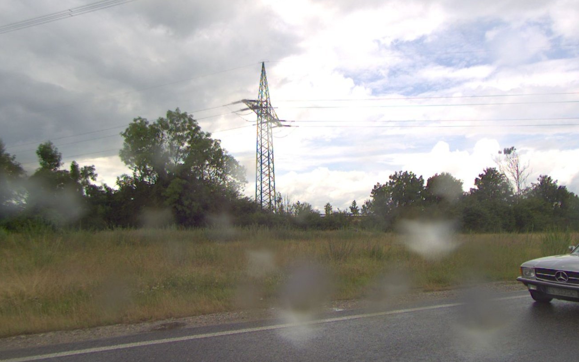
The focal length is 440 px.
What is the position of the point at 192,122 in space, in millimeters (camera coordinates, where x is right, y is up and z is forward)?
(-10067, 5826, 45720)

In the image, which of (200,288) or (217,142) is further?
(217,142)

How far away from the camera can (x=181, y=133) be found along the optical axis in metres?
45.5

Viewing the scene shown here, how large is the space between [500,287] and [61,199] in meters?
40.6

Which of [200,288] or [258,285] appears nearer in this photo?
[200,288]

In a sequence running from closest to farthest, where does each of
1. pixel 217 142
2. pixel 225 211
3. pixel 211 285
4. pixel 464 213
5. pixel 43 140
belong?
pixel 211 285, pixel 43 140, pixel 217 142, pixel 225 211, pixel 464 213

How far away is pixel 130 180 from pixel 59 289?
125 feet

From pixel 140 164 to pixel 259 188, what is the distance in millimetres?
26364

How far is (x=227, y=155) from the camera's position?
1966 inches

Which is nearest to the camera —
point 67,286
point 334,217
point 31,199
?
point 67,286

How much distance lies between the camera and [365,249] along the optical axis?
1671 cm

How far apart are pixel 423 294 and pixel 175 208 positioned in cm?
3762

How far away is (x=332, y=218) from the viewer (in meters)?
60.4

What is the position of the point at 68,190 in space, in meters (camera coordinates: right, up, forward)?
(-21.16, -0.87, 41.06)

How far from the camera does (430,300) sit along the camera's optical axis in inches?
310

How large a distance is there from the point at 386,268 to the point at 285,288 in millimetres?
4192

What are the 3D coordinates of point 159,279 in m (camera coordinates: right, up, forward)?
(-3.00, -2.18, 9.89)

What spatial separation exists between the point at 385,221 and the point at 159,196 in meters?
45.9

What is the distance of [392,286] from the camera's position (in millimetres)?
9768

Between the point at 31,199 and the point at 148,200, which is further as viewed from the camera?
the point at 148,200

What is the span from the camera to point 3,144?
39142 millimetres

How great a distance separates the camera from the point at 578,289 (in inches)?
302

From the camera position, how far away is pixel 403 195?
266ft
